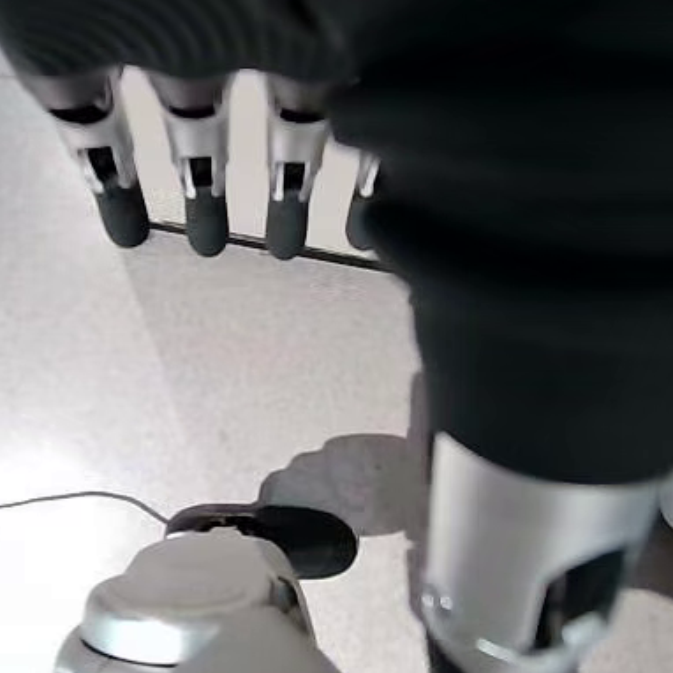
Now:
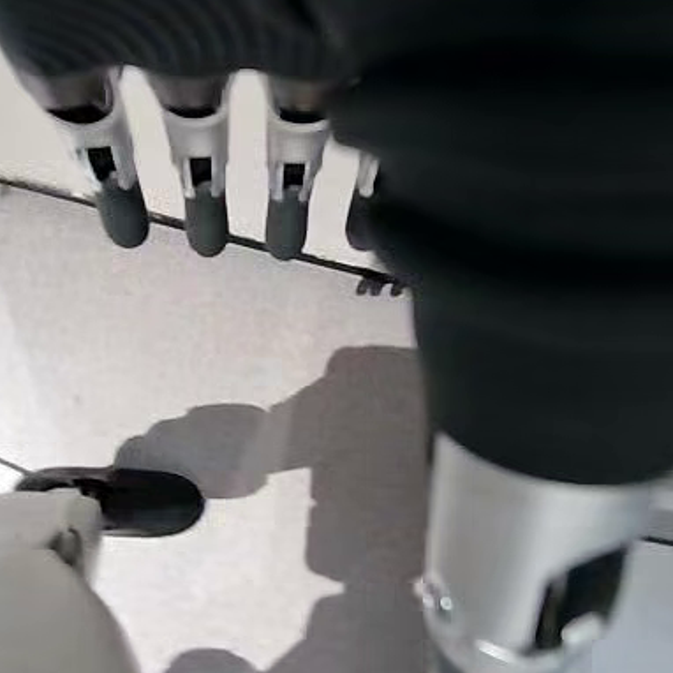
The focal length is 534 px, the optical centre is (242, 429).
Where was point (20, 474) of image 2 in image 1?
[174, 513]
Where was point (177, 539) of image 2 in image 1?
[330, 582]
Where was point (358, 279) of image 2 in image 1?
hidden
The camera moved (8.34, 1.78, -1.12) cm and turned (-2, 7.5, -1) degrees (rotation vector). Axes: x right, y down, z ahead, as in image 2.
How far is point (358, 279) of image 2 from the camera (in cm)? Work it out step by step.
Same point in image 1: hidden, so can't triangulate
Estimated depth ~ 67.6 cm
